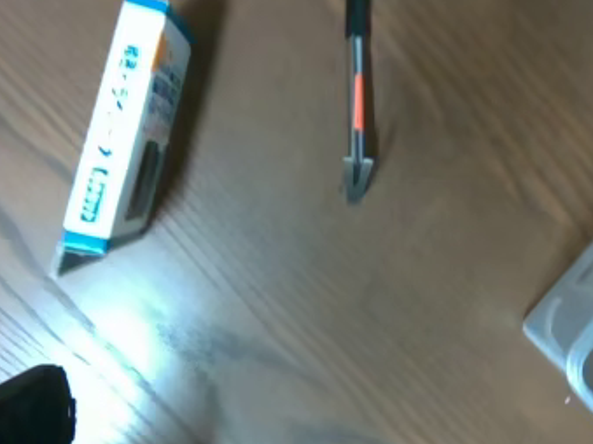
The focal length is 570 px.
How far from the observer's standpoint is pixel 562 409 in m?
0.386

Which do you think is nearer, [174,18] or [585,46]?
[174,18]

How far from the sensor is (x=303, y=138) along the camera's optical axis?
373 millimetres

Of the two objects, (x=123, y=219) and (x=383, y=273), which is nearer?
(x=123, y=219)

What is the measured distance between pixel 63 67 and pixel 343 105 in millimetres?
175

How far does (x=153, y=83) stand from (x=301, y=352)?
0.193m

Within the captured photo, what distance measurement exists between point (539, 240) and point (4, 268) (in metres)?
0.346

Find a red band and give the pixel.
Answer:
[359, 98]

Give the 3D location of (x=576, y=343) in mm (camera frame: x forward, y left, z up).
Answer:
(289, -150, -66)

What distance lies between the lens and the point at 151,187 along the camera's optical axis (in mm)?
356

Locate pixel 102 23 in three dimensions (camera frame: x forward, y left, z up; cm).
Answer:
(36.8, 11.9, 12.4)

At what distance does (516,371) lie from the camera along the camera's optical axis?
0.384 metres

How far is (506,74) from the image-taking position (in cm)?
37.0

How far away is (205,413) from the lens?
1.265 ft

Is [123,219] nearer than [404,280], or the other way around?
[123,219]

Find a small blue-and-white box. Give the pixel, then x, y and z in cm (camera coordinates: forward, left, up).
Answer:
(128, 130), at (29.7, 8.2, 4.6)

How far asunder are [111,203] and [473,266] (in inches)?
9.05

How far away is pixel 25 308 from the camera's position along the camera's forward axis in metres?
0.381

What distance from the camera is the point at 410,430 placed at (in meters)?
0.387
